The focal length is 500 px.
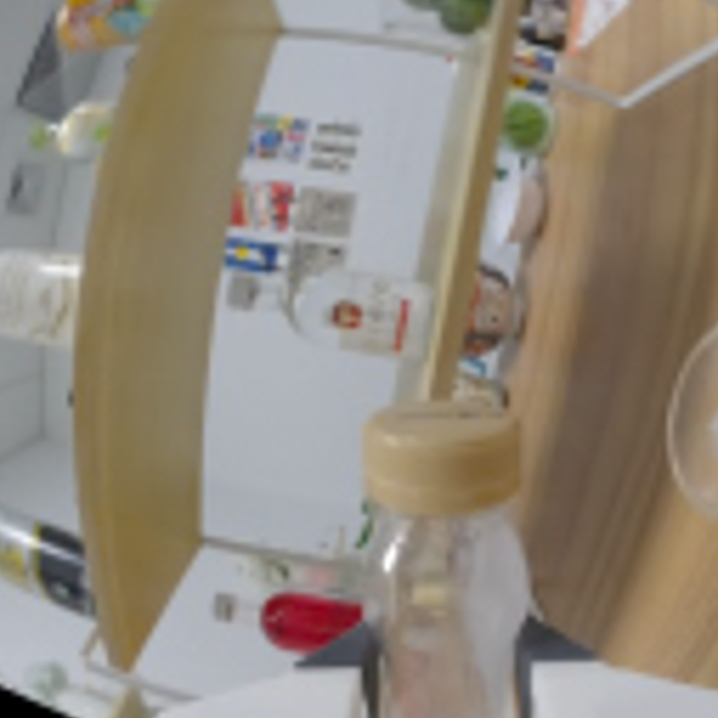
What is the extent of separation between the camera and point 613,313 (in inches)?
14.03

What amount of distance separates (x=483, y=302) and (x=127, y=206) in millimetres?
432

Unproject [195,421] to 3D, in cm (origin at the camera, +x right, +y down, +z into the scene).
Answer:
(-13.4, 4.9, 38.4)

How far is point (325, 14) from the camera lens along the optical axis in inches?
72.00

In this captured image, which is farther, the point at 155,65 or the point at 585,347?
the point at 585,347

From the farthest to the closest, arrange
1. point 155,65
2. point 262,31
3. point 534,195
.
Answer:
1. point 534,195
2. point 262,31
3. point 155,65

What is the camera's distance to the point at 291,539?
181.2 centimetres

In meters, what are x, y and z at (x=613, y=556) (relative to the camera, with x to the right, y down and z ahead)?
(0.172, 0.137, 0.288)

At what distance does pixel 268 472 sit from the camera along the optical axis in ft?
7.095

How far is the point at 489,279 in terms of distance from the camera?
0.573m

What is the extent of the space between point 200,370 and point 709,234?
1.234ft

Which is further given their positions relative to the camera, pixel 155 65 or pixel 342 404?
pixel 342 404

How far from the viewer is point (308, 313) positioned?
22.3 cm

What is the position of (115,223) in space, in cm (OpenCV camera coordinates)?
(-11.9, -6.5, 21.1)

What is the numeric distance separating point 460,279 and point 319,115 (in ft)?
6.517

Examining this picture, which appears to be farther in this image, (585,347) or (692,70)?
(585,347)

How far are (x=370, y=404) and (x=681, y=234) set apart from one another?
6.064ft

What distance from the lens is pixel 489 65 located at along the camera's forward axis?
187 mm

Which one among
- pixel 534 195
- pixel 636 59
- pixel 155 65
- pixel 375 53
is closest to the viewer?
pixel 155 65

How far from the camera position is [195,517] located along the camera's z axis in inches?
16.00

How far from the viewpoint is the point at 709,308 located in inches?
9.09

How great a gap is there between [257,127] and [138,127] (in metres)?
1.964

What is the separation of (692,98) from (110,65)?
2.601 meters
